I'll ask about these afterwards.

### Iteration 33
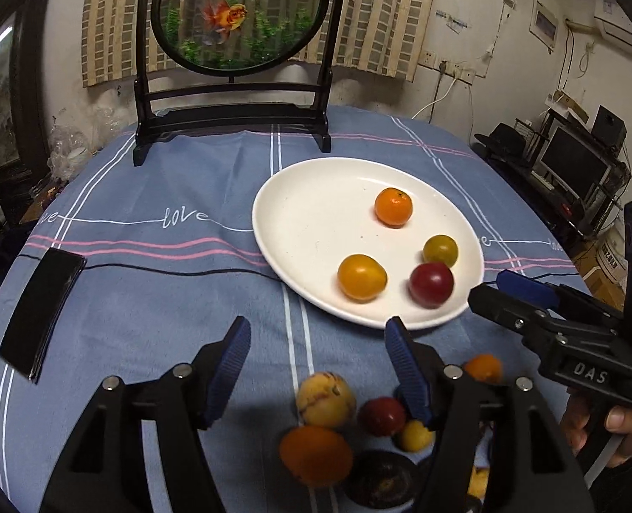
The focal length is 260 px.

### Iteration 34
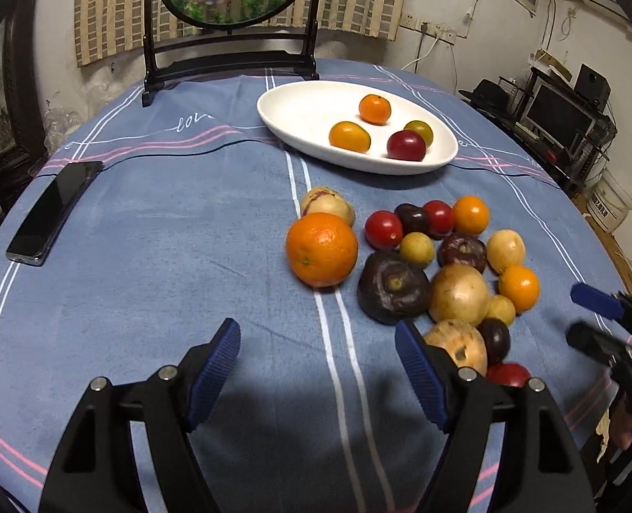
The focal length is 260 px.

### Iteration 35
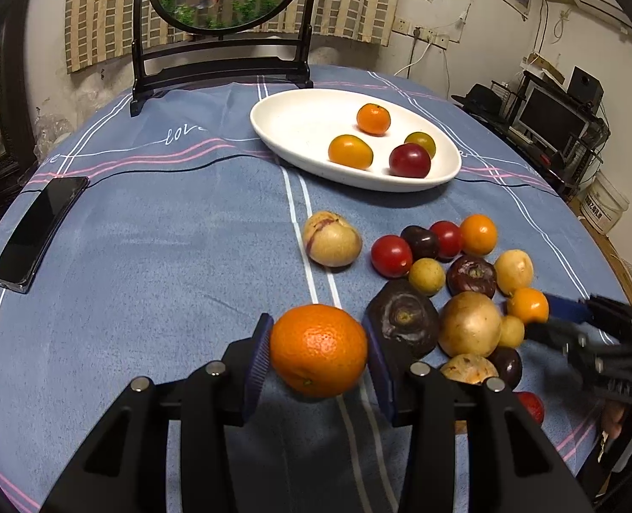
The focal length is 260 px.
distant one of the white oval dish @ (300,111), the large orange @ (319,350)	the white oval dish
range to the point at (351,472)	9 centimeters
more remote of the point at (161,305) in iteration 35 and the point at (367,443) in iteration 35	the point at (161,305) in iteration 35
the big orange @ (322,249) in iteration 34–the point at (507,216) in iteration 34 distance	24 centimeters
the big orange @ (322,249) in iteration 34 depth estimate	14 centimeters
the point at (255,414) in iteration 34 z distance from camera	11 centimeters
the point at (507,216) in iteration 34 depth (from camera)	24 centimeters
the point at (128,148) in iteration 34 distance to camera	24 centimeters
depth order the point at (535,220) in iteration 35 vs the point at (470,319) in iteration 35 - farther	the point at (535,220) in iteration 35
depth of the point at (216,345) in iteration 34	9 centimeters
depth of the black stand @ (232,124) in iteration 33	42 centimeters
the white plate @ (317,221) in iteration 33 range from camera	29 centimeters
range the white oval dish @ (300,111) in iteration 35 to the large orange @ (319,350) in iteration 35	33 centimeters
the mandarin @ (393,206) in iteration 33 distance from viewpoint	28 centimeters
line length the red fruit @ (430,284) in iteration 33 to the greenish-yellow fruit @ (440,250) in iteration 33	6 centimeters
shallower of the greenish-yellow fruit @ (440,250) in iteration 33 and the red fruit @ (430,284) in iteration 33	the red fruit
